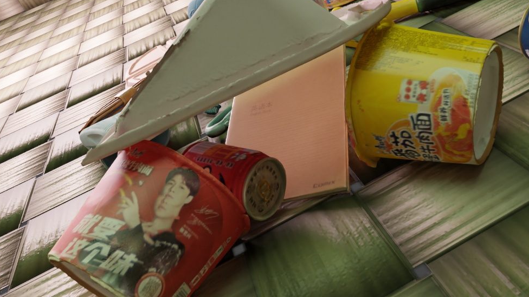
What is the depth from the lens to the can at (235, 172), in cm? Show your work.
Opposite edges: (196, 142), (273, 214)
Physical size across the line of sight ~ 10.3 cm
Apparent size = sqrt((273 - 196)**2 + (214 - 142)**2) = 105 px
Focal length ~ 500 px
Distance = focal length * physical size / apparent size = 500 * 10.3 / 105 = 49.0 cm
